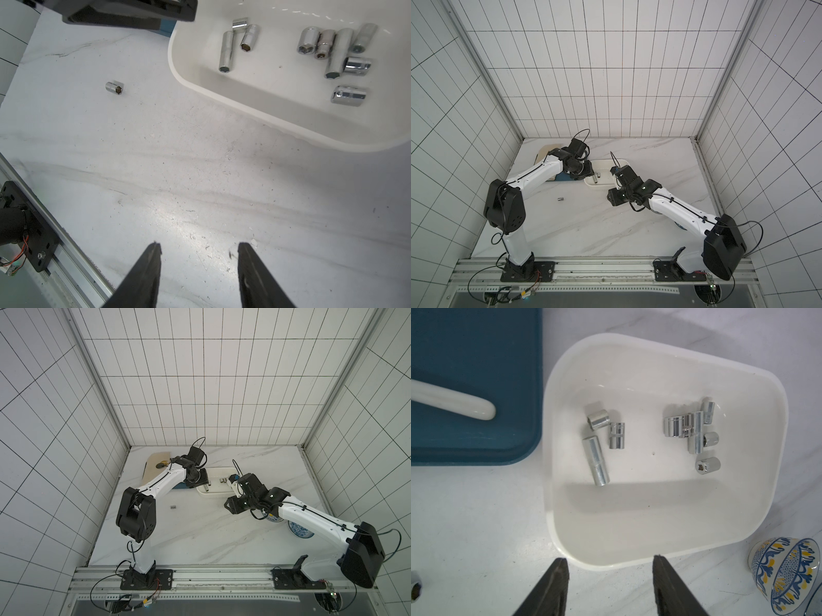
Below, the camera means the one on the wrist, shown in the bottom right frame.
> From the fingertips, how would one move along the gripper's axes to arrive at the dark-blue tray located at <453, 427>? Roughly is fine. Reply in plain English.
About 12 cm to the left, 5 cm up and 8 cm forward.
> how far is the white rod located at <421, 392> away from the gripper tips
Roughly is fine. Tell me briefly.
Approximately 16 cm.
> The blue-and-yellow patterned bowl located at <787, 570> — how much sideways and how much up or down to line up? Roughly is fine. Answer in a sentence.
Jog 31 cm to the right and 20 cm down.
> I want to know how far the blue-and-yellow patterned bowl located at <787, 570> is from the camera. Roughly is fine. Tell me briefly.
30 cm.
